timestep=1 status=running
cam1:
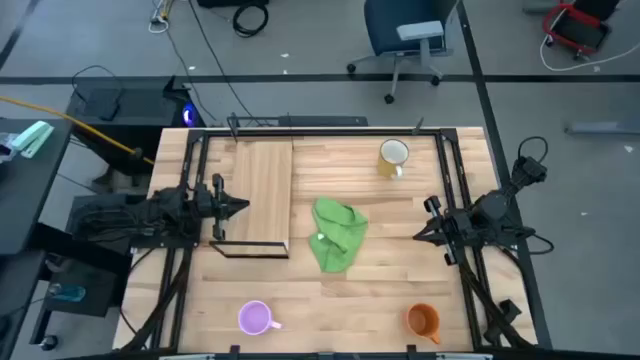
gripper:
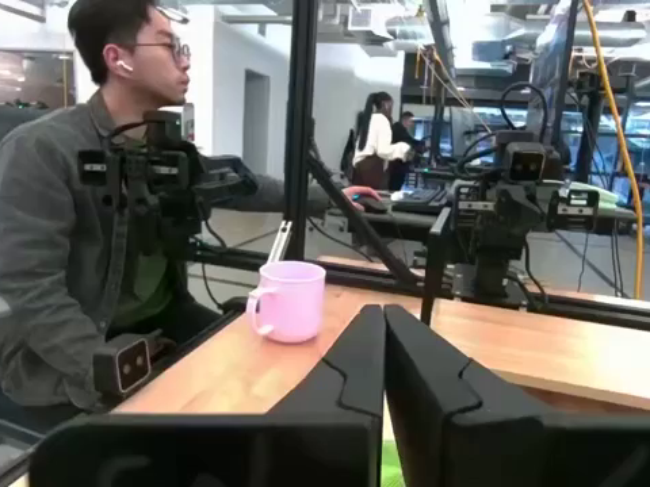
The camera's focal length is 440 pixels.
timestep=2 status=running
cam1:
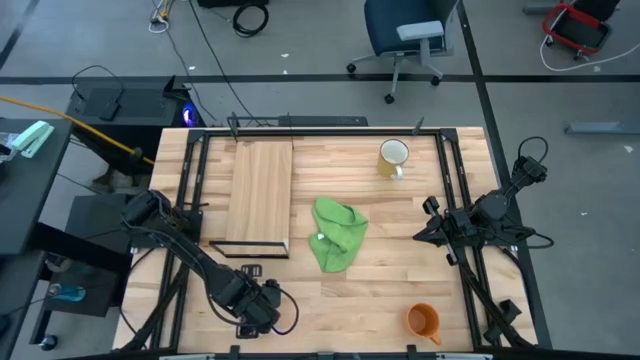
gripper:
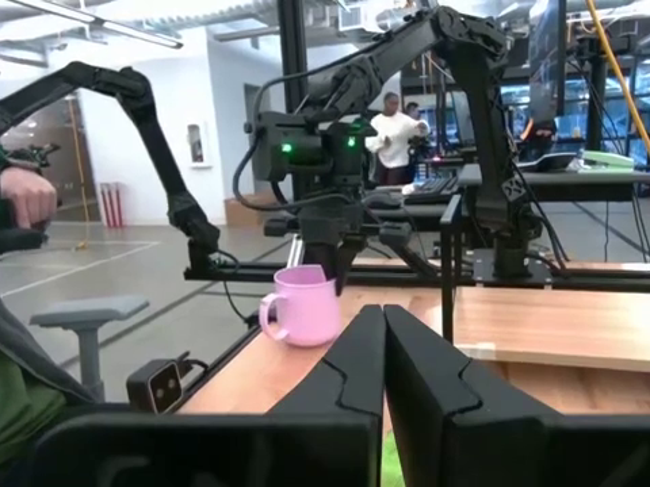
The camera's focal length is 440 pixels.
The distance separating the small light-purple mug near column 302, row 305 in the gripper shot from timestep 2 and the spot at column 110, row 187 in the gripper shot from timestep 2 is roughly 5.48 m.
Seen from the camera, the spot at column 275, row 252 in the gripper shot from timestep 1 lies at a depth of 0.81 m.
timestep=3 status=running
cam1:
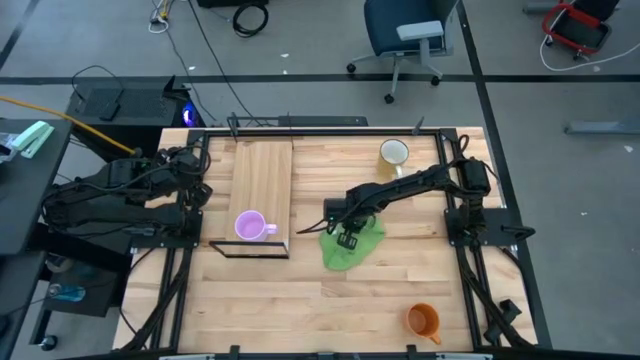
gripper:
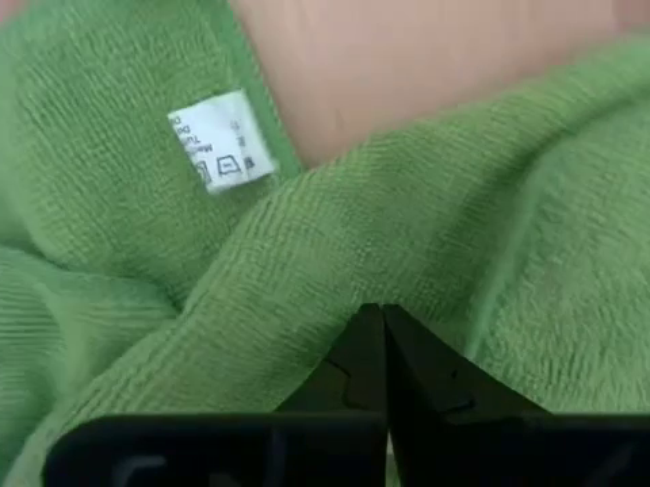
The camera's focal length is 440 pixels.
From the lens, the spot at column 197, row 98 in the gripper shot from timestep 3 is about 0.12 m away.
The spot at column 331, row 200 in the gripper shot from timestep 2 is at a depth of 0.51 m.
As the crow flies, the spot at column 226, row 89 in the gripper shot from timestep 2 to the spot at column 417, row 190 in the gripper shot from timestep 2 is 4.61 m.
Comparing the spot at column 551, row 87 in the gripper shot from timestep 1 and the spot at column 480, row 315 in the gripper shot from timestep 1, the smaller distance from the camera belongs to the spot at column 480, row 315 in the gripper shot from timestep 1.
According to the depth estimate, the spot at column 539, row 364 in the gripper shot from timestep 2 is 0.48 m from the camera.
